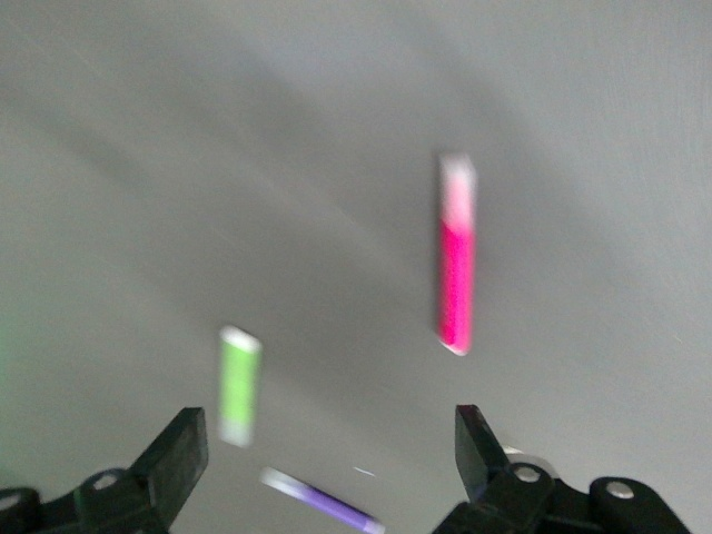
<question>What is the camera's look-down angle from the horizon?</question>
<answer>approx. 56°</answer>
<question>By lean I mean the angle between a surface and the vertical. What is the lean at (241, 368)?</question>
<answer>approx. 86°</answer>
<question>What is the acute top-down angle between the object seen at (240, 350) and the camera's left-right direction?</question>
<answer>approx. 79°</answer>
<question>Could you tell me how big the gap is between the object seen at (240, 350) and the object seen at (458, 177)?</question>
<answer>approx. 13.6 centimeters</answer>
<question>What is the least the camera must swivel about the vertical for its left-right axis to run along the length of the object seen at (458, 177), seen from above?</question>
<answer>approx. 84°</answer>
